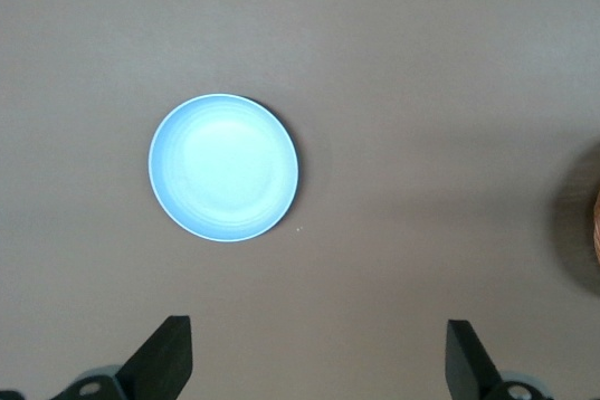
Operator: Would you mind estimating how wide the light blue plate seen at (x=222, y=154) is?
A. 10.7 cm
B. 35.5 cm
C. 19.5 cm
Robot: C
Operator: Where along the depth axis is the light blue plate seen at (x=222, y=154), counting from the camera?
A. 113.2 cm
B. 29.6 cm
C. 221.2 cm
D. 57.9 cm
Robot: D
